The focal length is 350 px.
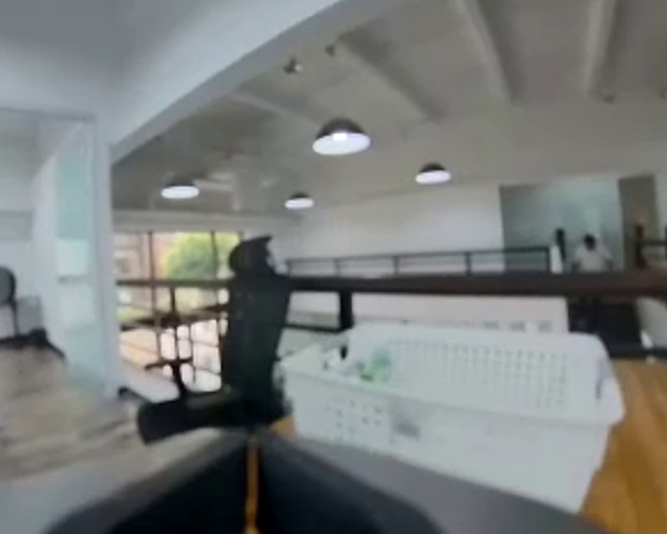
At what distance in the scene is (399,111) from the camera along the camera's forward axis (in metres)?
6.138

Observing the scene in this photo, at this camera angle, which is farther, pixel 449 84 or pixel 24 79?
pixel 449 84

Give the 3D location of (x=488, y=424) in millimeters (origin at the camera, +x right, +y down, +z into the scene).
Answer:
(141, 136, 291)

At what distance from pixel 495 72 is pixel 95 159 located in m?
5.660

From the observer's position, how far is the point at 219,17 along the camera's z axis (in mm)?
1769

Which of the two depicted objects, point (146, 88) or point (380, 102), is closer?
point (146, 88)

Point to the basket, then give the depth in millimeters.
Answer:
(454, 390), 559 millimeters

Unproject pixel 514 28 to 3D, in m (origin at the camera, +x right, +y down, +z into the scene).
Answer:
(2.514, -3.042, 3.955)

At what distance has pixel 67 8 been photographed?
206.0cm

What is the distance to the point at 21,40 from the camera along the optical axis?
177.4 centimetres

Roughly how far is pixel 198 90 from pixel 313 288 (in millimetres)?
1476

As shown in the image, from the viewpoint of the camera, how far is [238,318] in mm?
1559

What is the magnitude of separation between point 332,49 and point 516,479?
4094 mm

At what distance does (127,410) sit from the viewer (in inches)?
89.35

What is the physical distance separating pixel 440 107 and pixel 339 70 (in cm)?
251.7

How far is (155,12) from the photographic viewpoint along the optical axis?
7.199 feet

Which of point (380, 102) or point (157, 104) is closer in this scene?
point (157, 104)

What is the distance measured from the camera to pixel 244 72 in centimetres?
182.0
